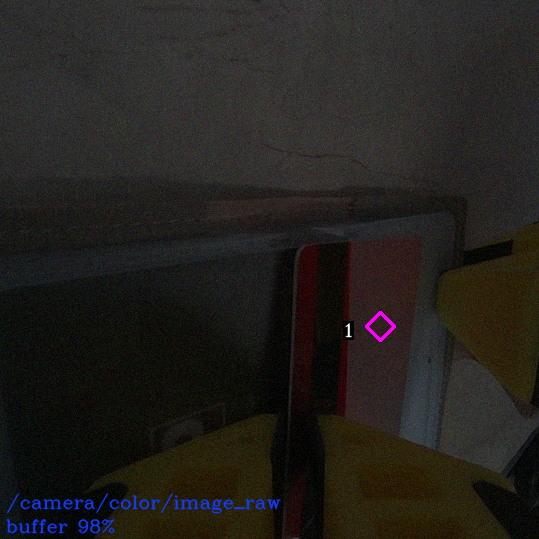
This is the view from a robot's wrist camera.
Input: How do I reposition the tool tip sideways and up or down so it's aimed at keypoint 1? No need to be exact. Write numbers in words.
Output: right: twenty-two millimetres, up: seven millimetres
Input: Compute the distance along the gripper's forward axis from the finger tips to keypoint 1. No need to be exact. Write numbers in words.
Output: thirty-two millimetres
